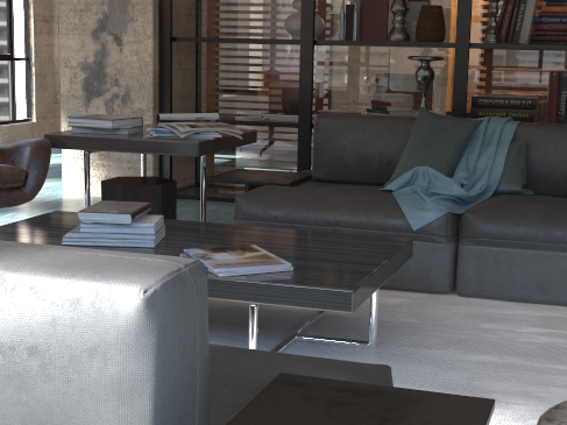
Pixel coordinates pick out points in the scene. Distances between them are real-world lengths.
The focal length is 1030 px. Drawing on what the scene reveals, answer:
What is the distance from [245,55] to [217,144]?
233cm

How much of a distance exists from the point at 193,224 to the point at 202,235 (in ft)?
0.82

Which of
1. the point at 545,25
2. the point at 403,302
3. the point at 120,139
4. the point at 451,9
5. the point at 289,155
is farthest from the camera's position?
the point at 289,155

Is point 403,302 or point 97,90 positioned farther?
point 97,90

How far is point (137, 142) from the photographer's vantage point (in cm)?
480

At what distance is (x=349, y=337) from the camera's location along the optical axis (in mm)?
3605

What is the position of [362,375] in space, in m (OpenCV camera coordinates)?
(0.16, 0.33, 2.06)

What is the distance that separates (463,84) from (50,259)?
4.80 m

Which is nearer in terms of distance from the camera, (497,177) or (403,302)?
(403,302)

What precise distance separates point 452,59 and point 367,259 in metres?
3.54

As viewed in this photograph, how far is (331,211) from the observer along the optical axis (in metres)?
4.40

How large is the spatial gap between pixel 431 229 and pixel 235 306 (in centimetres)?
89

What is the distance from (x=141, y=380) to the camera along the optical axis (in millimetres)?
1478

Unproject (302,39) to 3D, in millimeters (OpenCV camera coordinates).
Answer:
(114, -1058, 6341)

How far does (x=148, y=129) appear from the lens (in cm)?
482

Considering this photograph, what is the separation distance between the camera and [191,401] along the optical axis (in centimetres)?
156

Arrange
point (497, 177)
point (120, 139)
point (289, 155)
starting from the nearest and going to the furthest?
1. point (497, 177)
2. point (120, 139)
3. point (289, 155)

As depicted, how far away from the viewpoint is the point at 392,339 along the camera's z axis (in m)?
3.59

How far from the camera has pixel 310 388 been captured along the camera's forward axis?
6.24ft

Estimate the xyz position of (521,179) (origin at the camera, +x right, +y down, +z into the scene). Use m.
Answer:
(1.04, -0.14, 4.53)

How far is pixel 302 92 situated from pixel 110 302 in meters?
5.00

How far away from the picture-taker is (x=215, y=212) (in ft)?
20.6

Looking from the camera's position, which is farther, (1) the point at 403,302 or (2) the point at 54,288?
(1) the point at 403,302
